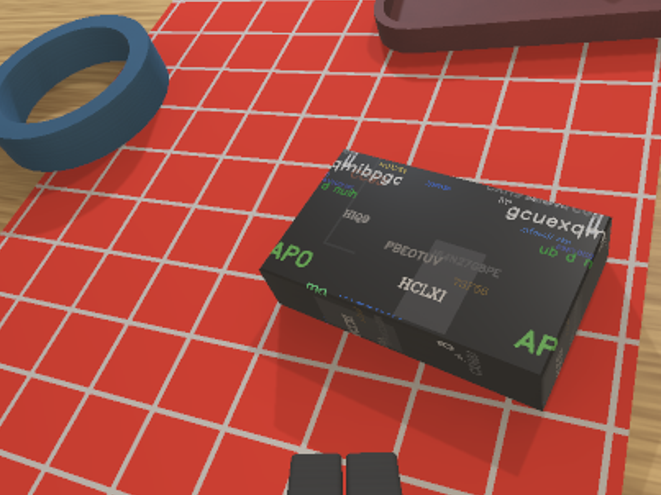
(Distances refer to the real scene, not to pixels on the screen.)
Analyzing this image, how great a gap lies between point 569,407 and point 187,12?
320 mm

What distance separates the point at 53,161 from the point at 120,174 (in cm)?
3.8

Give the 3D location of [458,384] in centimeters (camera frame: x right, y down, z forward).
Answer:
(4.2, 4.5, 21.9)

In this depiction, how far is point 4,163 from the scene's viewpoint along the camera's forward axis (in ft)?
1.182

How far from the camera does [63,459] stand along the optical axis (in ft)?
0.793

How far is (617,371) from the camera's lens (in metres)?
0.207

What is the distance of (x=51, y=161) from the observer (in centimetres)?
33.7

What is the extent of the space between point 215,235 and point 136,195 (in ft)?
0.178

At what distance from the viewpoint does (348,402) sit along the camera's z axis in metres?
0.225

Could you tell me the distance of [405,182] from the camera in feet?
0.798

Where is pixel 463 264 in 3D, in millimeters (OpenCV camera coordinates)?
(43, 6, 216)

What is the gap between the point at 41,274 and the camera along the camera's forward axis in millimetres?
301

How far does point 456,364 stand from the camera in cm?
21.2

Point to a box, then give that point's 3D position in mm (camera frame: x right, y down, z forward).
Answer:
(443, 271), at (37, 8, 216)
